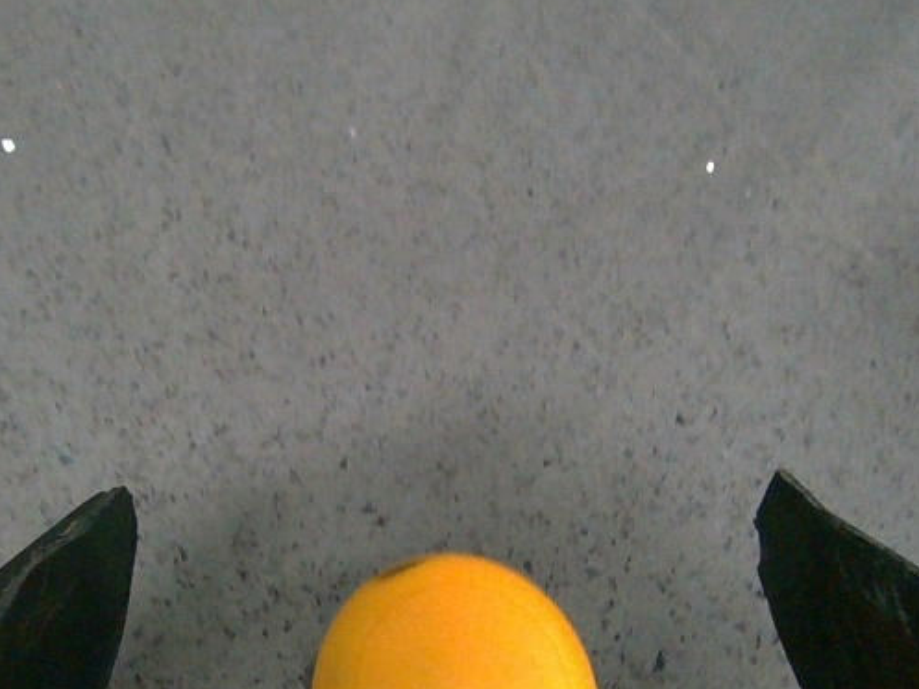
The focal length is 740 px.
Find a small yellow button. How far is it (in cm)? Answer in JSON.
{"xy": [455, 667], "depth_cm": 9.0}
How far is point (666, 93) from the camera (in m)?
0.30
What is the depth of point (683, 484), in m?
0.20
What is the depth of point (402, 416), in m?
0.20
